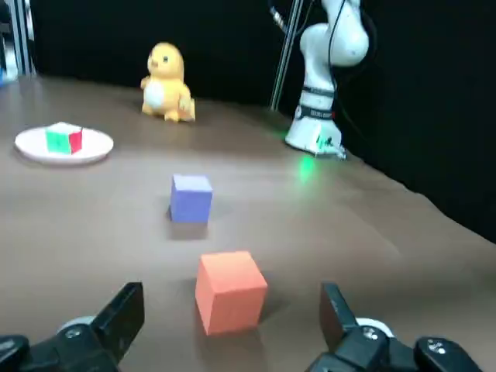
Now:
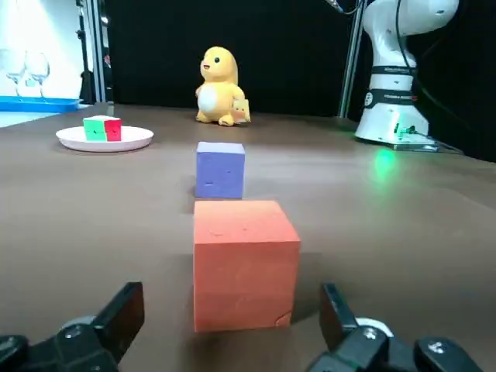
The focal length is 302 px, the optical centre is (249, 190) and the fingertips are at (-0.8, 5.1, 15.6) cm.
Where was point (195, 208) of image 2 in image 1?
[202, 260]
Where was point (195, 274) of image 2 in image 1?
[212, 309]
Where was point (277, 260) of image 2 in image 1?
[255, 296]
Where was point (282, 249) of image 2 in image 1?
[258, 291]
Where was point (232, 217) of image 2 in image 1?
[227, 269]
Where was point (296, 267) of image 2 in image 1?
[263, 298]
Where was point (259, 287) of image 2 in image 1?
[243, 310]
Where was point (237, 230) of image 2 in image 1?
[233, 280]
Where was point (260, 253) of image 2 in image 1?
[246, 294]
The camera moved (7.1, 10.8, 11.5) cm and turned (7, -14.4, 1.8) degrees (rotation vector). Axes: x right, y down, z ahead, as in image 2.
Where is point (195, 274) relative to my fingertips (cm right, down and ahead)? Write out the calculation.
Same point in image 1: (212, 309)
Lens distortion: small
Without the rotation = (212, 309) rotated by (-7, 14.4, -1.8) degrees = (293, 354)
Shift in x = 293 − 195 = 98 px
Pixels from centre = 293 − 249 = 44 px
Depth = (focal length × move right − pixels from centre × move ahead) / shift = (302 × 7.1 − 44 × 11.5) / 98 = (2144.2 − 506) / 98 = 1638.2 / 98 = 16.7 cm
Right of the camera = (x − centre x) × depth / focal length = (195 − 249) × 16.7 / 302 = -3.0 cm
Down from the camera = (y − centre y) × depth / focal length = (274 − 190) × 16.7 / 302 = 4.6 cm
Offset = (right, down, depth) − fingertips = (-3.0, 4.6, 16.7) − (-0.8, 5.1, 15.6) = (-2.2, -0.5, 1.1) cm
Between the fingers? maybe
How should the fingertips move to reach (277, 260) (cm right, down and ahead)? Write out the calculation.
Same point in image 1: (255, 296)
Lens distortion: small
Without the rotation = (255, 296) rotated by (-7, 14.4, -1.8) degrees = (340, 344)
Shift in y = 344 − 260 = 84 px
Pixels from centre = 344 − 190 = 154 px
Depth = (focal length × move down − pixels from centre × move ahead) / shift = (302 × 10.8 − 154 × 11.5) / 84 = (3261.6 − 1771) / 84 = 1490.6 / 84 = 17.7 cm
Right of the camera = (x − centre x) × depth / focal length = (277 − 249) × 17.7 / 302 = 1.6 cm
Down from the camera = (y − centre y) × depth / focal length = (260 − 190) × 17.7 / 302 = 4.1 cm
Offset = (right, down, depth) − fingertips = (1.6, 4.1, 17.7) − (-0.8, 5.1, 15.6) = (2.4, -1.0, 2.1) cm
Between the fingers? no
